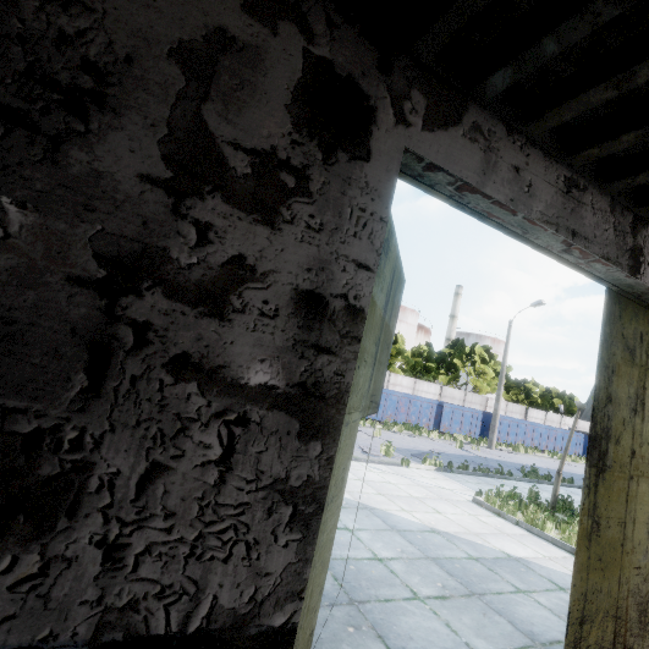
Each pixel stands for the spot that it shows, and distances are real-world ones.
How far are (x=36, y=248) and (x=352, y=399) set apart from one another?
7.42 feet

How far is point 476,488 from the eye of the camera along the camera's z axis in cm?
1260

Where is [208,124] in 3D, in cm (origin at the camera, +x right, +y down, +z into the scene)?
(-55, -96, 188)

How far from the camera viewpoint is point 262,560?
77.5 inches

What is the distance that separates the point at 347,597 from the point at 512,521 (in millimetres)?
6499

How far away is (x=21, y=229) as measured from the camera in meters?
1.60

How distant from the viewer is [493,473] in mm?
15612

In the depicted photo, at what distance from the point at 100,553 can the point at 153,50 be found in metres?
2.18

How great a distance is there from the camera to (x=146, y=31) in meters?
1.77

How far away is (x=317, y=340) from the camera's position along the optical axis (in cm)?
210

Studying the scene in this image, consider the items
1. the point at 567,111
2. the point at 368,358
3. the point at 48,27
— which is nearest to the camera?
the point at 48,27

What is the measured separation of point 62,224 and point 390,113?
1823 mm

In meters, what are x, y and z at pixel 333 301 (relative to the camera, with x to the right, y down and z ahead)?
(0.06, -0.13, 2.13)

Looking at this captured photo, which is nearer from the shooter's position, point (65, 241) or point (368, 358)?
point (65, 241)

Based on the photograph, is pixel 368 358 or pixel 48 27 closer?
pixel 48 27

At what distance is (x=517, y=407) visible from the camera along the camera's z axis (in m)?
40.8

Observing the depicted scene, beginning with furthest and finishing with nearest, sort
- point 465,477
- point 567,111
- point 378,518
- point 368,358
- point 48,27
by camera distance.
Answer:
point 465,477 > point 378,518 > point 368,358 > point 567,111 > point 48,27

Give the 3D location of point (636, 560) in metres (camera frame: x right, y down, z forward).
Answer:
(3.10, 2.33, 3.76)

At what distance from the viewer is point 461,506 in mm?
10003

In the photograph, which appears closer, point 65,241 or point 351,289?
point 65,241

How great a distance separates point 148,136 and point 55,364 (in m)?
1.05

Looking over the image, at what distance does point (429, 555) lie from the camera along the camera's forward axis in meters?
6.56

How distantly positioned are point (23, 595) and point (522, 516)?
1072 centimetres
